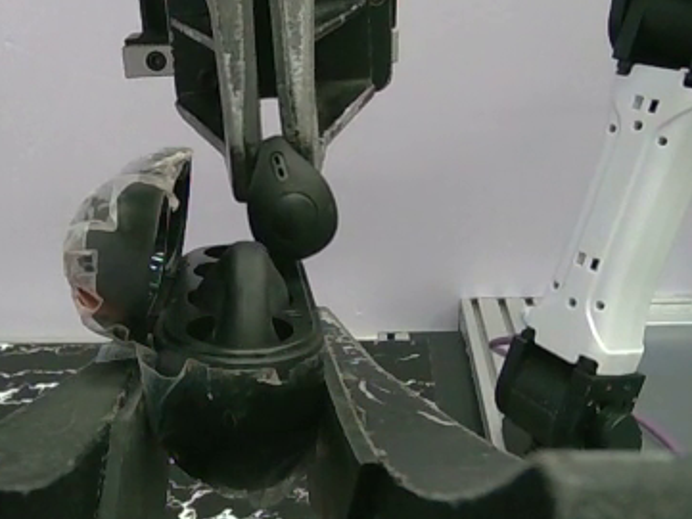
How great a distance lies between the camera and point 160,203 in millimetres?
97

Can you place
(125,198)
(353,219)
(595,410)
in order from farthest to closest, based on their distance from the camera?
(353,219) > (595,410) > (125,198)

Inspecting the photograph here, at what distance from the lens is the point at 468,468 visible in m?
0.074

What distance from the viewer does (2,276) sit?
2.893 feet

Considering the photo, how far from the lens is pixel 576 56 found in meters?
0.766

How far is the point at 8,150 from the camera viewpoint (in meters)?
0.806

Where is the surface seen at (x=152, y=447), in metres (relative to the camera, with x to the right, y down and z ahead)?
(-0.021, 0.020, 0.078)

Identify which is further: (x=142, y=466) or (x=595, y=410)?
(x=595, y=410)

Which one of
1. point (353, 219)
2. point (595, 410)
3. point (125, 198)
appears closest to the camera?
point (125, 198)

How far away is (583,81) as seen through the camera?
2.556 ft

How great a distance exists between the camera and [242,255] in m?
0.114

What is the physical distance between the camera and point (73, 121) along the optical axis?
79.1 cm

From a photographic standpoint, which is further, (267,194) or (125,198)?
(267,194)

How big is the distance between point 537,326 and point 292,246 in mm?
431

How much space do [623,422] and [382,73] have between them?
40.0 cm

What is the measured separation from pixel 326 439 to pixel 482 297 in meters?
0.822

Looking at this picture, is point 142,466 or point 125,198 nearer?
point 142,466

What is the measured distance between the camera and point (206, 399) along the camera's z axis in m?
0.094

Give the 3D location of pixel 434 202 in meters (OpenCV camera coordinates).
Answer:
(0.094, -0.064, 0.836)

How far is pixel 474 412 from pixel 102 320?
659 millimetres

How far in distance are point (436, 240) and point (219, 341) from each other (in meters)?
0.768

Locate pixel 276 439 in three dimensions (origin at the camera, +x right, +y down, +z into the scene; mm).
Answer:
(-9, 24, 100)

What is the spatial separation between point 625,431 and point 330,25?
43.3 centimetres
